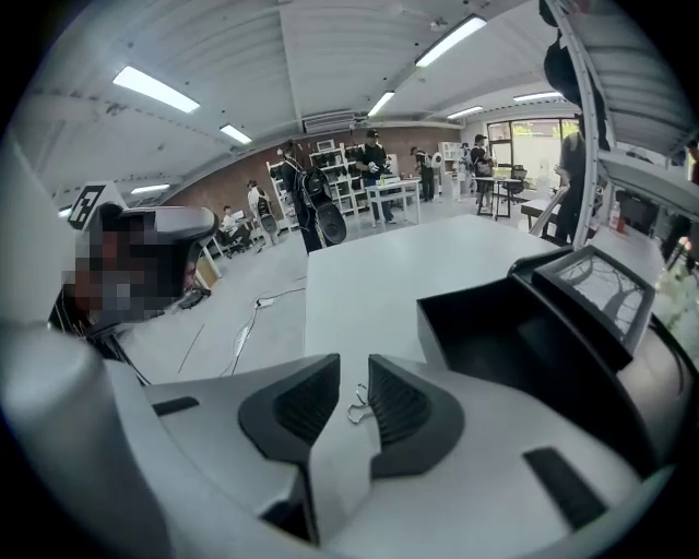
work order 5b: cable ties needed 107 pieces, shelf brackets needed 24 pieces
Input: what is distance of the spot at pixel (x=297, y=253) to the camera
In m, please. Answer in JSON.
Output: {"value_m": 2.78}
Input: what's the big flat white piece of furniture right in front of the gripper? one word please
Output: table
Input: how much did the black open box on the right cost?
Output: i can't tell what it cost from the photo.
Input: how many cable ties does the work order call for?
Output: it calls for 107 pieces.
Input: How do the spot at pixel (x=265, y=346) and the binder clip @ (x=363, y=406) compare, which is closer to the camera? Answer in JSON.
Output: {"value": "binder clip @ (x=363, y=406)"}
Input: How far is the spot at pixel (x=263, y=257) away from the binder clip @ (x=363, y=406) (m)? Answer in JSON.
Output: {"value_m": 3.51}
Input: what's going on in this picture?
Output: a gripper with black fingertips is held over a white table with a black box on it, in a big bright room where several people are standing around in the background.
